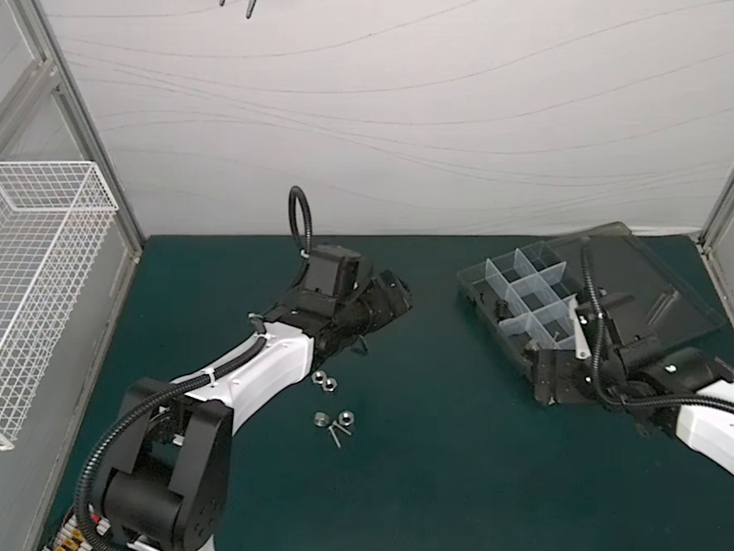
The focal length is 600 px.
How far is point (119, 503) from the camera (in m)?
0.50
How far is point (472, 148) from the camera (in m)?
1.12
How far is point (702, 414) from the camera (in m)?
0.55
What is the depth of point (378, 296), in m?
0.85
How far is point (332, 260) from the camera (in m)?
0.74
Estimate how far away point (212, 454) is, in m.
0.49
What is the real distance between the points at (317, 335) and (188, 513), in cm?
24.8
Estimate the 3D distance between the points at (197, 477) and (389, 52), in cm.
72.4
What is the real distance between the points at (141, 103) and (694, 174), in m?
1.02
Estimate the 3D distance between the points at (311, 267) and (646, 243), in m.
0.79
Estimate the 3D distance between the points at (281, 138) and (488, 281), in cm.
46.8
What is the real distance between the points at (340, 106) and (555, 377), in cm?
59.5
